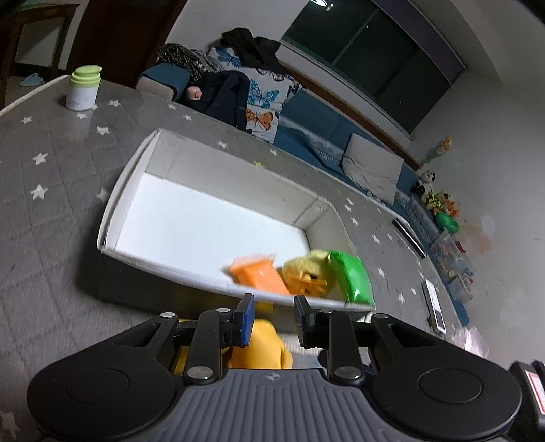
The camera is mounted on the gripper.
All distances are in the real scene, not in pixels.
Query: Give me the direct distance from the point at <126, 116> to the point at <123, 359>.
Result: 18.4 inches.
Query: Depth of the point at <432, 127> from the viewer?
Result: 96.3 inches.
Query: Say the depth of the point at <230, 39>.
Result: 50.6 inches.
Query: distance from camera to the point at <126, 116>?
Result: 14.6 inches.
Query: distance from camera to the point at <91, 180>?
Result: 9.8 inches.
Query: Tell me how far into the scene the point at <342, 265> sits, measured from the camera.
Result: 10.5 inches.
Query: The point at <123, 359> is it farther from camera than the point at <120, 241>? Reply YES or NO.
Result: NO.
